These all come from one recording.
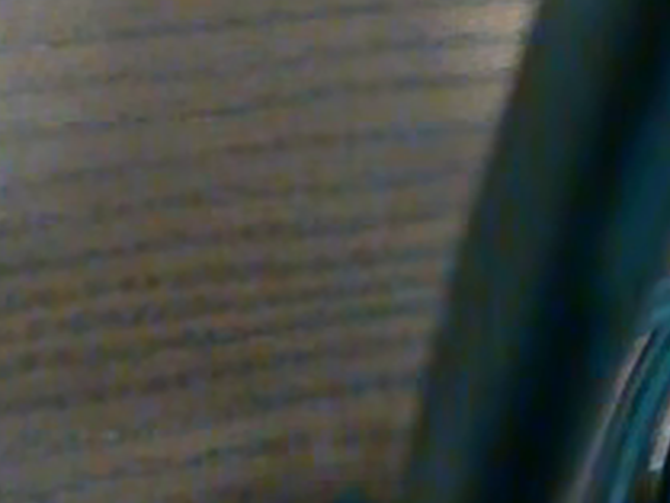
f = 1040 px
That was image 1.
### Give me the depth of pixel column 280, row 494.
111 mm.

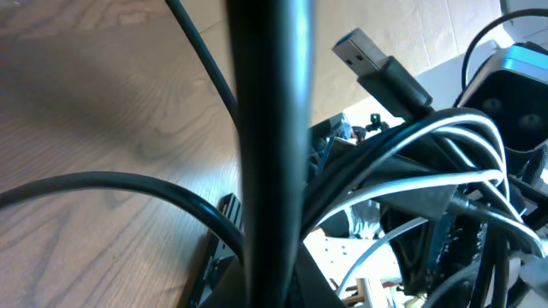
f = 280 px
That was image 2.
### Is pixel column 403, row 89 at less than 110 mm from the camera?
Nope.

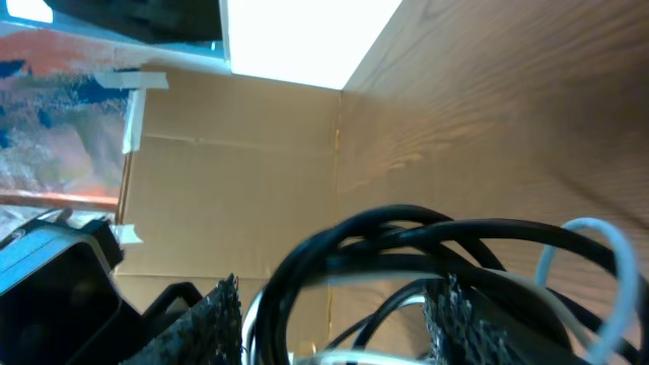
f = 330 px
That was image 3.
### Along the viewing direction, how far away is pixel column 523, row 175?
324 mm.

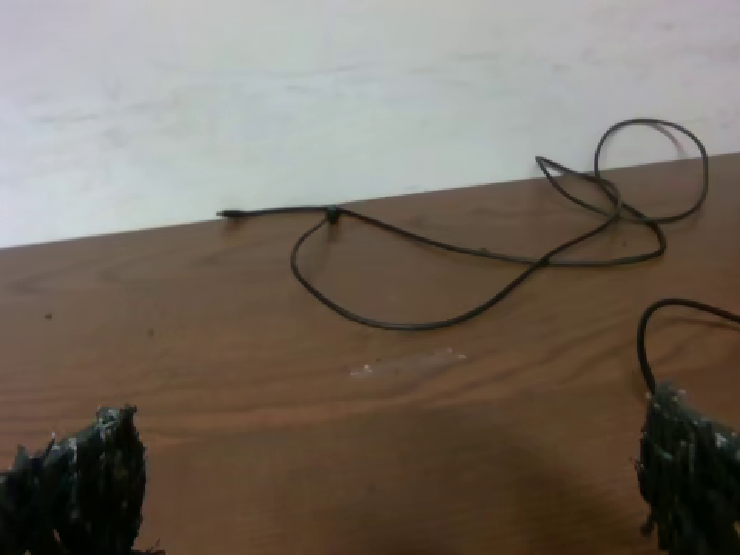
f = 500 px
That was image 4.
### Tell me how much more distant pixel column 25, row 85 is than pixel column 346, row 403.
195 mm.

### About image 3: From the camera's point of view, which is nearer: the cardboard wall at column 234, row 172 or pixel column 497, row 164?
Pixel column 497, row 164.

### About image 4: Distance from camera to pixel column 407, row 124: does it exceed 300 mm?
Yep.

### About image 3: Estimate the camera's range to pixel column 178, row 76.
945 mm.

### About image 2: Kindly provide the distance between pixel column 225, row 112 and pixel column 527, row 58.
724 mm.

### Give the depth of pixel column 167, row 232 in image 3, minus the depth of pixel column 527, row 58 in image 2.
751 mm.

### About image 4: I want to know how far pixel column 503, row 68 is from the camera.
549 mm.

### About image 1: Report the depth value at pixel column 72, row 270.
108 mm.

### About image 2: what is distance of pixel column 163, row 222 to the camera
420 mm.

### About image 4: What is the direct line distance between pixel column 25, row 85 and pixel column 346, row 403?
485 mm.

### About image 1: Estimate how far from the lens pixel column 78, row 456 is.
108 mm.

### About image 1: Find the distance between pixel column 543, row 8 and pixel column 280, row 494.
61 mm.

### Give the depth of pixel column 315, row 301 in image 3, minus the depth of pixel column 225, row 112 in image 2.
144 mm.

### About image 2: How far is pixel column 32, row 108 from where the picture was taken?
310 mm.

